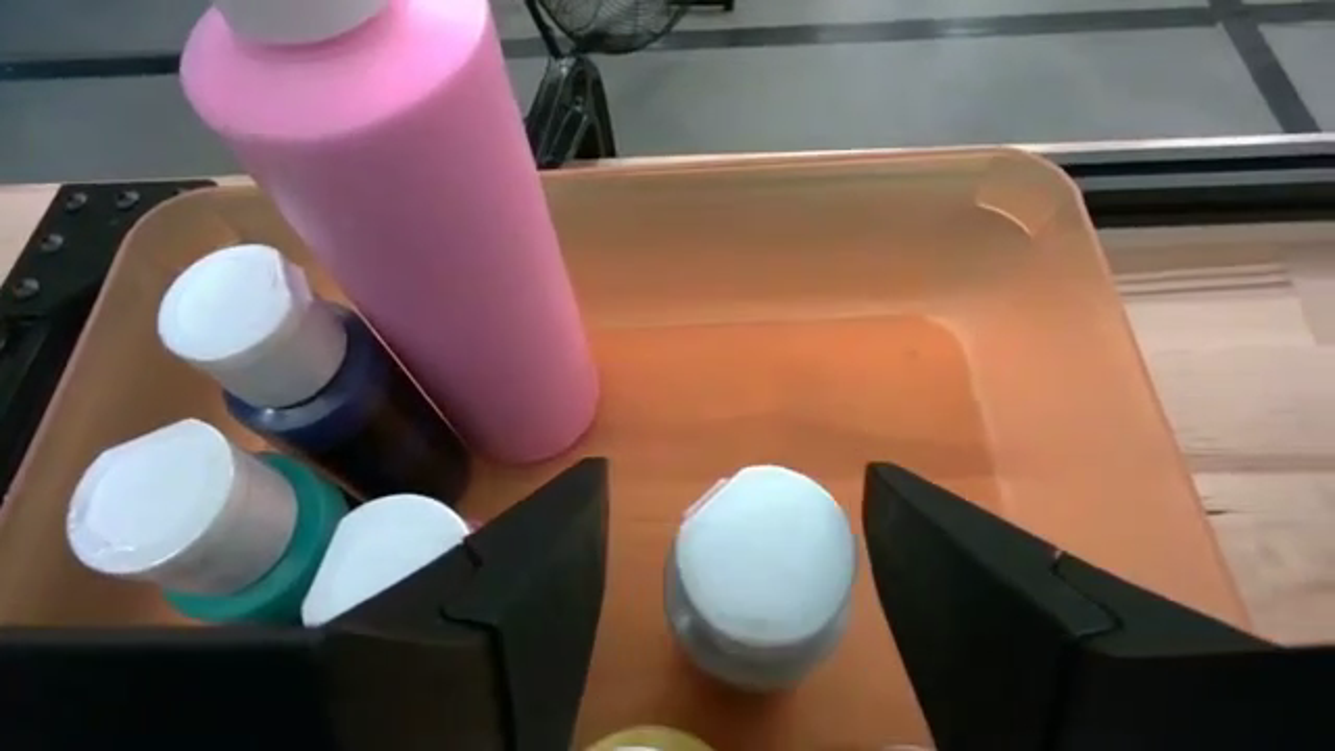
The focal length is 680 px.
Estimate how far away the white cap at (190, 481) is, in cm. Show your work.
Real size ≈ 2.8 cm
Edge pixels: (165, 588), (204, 423)
Apparent size = √((204 − 165)² + (588 − 423)²) = 170 px
Depth = focal length × real size ÷ apparent size = 680 × 2.8 ÷ 170 = 11.2 cm
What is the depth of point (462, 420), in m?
0.19
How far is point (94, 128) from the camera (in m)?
1.60
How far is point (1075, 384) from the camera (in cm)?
17.4
